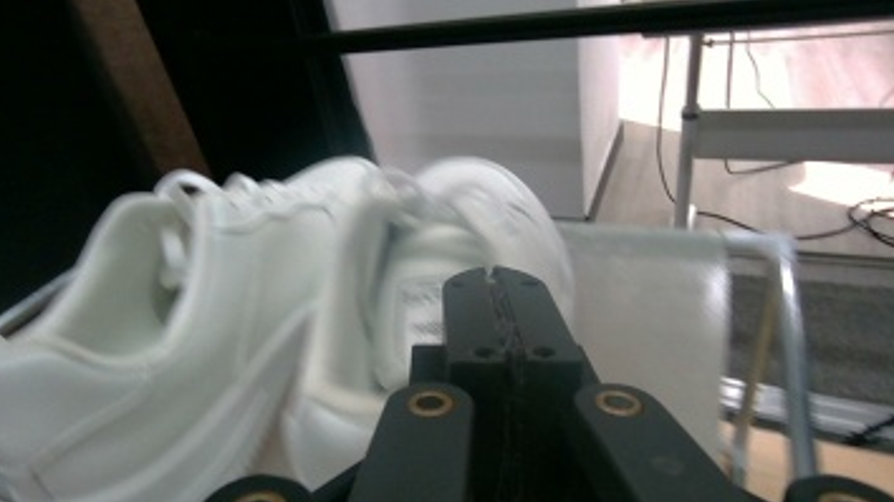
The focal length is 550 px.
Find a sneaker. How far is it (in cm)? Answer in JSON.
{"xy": [127, 397], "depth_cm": 18.5}
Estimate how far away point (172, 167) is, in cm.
145.1
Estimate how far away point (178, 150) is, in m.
1.419
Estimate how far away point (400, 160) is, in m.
1.879
